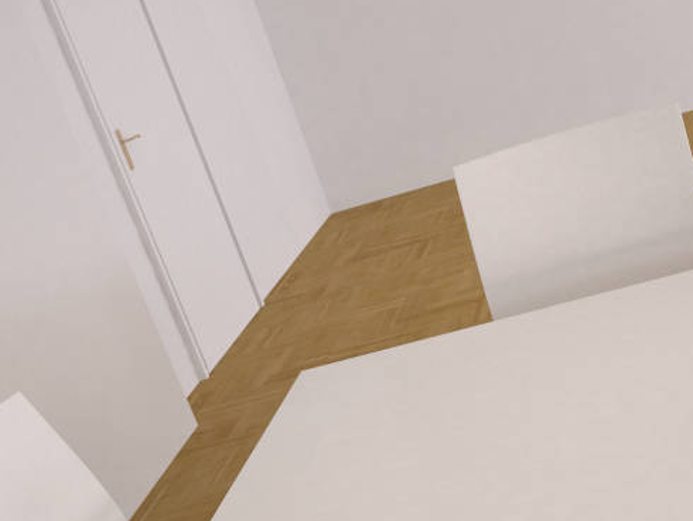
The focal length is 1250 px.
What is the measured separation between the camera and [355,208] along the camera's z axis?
723 cm

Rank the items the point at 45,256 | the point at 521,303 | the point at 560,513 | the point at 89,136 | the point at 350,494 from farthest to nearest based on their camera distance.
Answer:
the point at 89,136
the point at 45,256
the point at 521,303
the point at 350,494
the point at 560,513

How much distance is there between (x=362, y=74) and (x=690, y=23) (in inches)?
70.9

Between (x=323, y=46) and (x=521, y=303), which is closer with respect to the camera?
(x=521, y=303)

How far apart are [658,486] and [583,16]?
18.2 ft

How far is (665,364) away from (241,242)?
423 centimetres

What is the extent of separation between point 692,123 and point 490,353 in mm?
4696

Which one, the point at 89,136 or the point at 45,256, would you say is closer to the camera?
the point at 45,256

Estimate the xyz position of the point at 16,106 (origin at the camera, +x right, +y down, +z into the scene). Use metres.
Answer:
(-1.00, -0.46, 3.99)

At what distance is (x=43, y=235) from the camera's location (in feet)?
12.9

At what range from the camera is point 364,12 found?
22.8ft

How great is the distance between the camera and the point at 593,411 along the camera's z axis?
67.2 inches

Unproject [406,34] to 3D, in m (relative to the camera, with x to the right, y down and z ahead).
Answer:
(0.33, -1.23, 6.92)

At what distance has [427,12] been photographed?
22.5ft

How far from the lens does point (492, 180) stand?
2565 millimetres

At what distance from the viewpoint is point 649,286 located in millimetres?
2107

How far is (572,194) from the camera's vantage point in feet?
8.30

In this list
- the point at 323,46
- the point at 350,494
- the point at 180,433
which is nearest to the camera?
the point at 350,494

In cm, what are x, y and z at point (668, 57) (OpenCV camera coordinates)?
(172, -109, 667)

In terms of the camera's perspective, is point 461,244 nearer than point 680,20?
Yes

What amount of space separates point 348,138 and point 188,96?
1574mm

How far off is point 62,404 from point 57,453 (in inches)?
70.8

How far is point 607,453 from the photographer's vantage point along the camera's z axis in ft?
5.14
